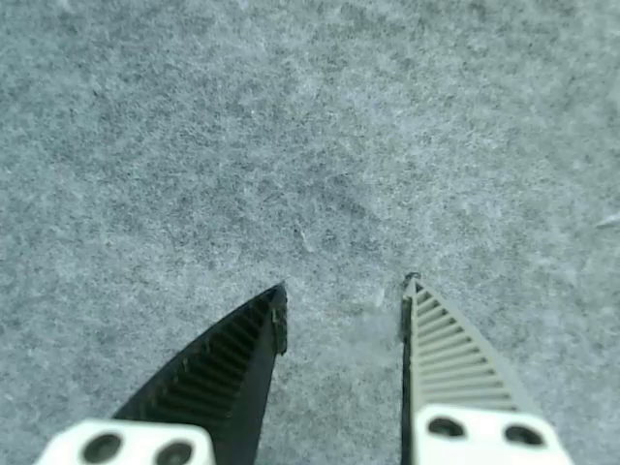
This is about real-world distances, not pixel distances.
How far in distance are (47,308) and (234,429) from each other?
0.101 m

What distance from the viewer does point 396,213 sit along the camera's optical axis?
0.451 ft

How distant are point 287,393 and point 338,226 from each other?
0.060 m

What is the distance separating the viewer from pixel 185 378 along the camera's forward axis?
0.298ft

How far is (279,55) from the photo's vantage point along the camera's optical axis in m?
0.133

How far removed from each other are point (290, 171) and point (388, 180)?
0.102 feet

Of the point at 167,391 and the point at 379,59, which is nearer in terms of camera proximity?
the point at 167,391

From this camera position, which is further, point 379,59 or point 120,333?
point 120,333

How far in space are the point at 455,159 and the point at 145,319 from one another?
0.374 ft

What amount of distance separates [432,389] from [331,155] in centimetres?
7.7

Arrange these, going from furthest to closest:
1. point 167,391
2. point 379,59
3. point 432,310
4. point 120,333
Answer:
1. point 120,333
2. point 379,59
3. point 432,310
4. point 167,391

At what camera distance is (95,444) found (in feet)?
0.228

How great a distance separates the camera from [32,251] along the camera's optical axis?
0.490 ft

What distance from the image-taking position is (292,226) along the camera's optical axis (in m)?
0.140

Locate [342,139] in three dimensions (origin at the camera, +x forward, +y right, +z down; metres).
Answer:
(0.135, 0.010, -0.029)

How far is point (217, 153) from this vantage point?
0.139 m

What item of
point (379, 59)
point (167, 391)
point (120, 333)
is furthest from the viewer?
point (120, 333)

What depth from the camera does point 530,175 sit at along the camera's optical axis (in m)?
0.133

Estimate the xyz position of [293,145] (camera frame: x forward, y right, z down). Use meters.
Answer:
(0.137, -0.005, -0.027)

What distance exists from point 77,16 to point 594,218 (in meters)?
0.171

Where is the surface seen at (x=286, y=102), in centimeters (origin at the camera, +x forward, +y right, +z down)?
(13.5, -0.7, -4.0)

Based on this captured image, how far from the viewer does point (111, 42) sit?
0.136 metres

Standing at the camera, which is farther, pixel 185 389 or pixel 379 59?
pixel 379 59
